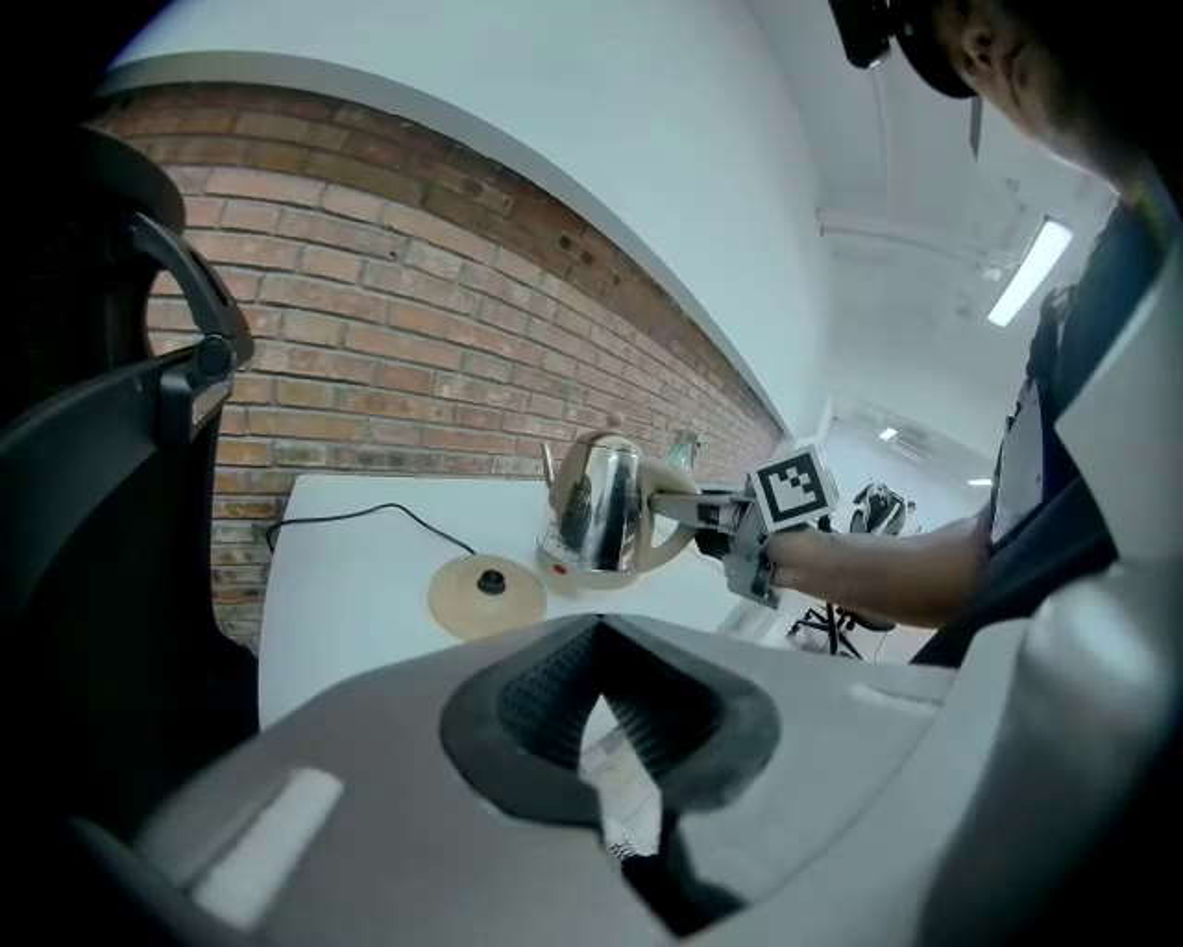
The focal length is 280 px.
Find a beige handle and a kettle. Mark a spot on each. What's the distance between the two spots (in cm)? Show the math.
Beige handle: pixel (658, 478), depth ≈ 34.1 cm
Kettle: pixel (597, 528), depth ≈ 33.7 cm
Offset in the image plane ≈ 9.7 cm
Depth offset = 34.1 − 33.7 = 0.4 cm
Distance = √(offset in the image plane² + depth offset²) = √(9.7² + 0.4²) = 9.7 cm
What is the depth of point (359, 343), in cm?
39.9
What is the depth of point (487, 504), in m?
0.591
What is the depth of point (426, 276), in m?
0.427
